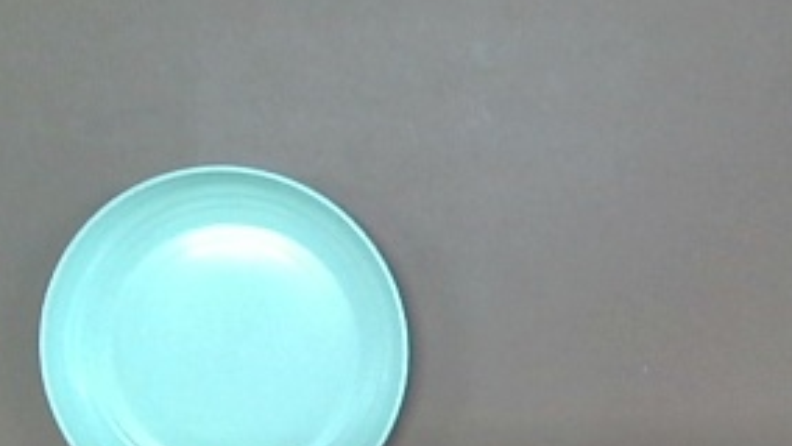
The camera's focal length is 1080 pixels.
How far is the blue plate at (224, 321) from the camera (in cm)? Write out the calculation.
Actual size ≈ 19.9 cm
Edges: (40, 348), (408, 348)
Size in pixels = 408 − 40 = 368 px
Depth = focal length × actual size ÷ size in pixels = 1080 × 19.9 ÷ 368 = 58.4 cm
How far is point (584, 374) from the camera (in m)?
0.613
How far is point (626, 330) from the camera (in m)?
0.612
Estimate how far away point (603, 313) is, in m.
0.610
